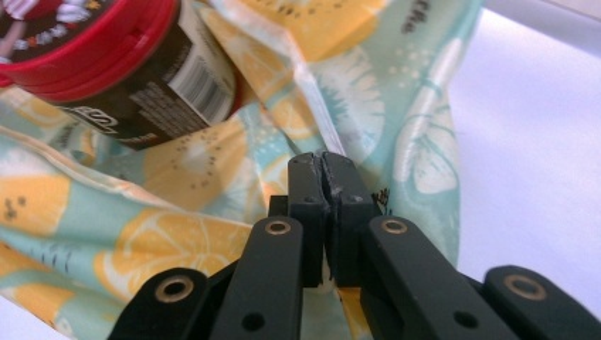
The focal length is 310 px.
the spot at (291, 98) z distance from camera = 112 mm
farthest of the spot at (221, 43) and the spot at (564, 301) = the spot at (221, 43)
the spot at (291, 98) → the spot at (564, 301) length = 91 mm
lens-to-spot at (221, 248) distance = 95 mm
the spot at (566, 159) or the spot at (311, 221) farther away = the spot at (566, 159)
